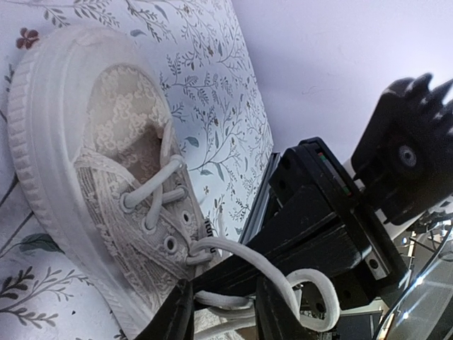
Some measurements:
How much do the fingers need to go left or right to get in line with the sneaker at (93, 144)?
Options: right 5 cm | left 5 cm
left 5 cm
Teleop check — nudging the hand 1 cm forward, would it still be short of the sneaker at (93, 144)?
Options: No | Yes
Yes
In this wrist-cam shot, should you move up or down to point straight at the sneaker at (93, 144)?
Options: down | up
up
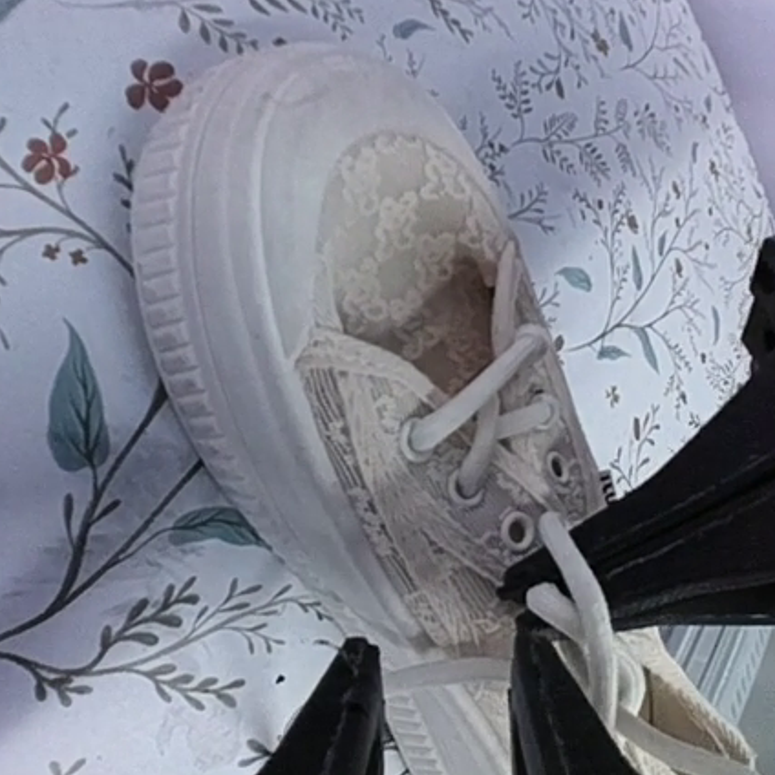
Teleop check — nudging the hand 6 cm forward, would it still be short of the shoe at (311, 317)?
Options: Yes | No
No
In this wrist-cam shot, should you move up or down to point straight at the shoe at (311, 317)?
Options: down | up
up
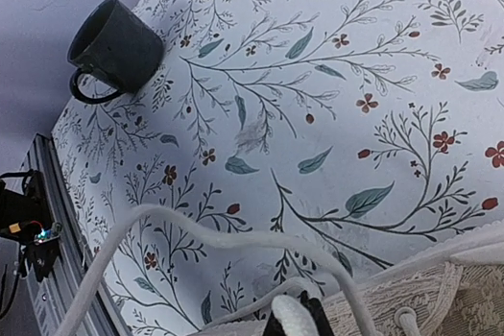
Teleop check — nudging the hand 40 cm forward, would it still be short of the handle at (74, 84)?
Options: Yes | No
No
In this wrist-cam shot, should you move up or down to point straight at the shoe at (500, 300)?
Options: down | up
down
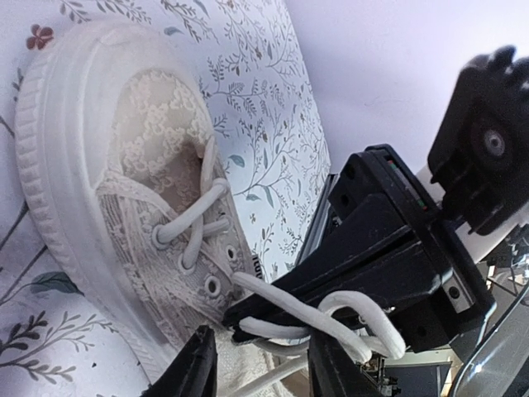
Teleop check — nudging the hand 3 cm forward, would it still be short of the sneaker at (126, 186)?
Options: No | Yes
No
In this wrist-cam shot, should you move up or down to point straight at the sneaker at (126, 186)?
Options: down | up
up
